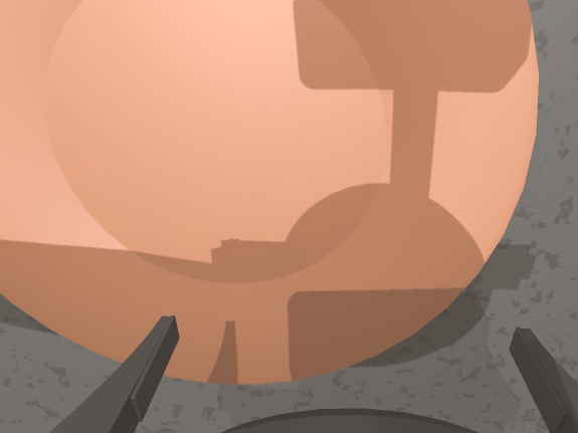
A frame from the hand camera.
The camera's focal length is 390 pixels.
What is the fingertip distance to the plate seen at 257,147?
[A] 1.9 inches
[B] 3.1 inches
B
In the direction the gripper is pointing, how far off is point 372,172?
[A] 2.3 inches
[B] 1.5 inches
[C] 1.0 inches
A
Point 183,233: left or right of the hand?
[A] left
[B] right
A
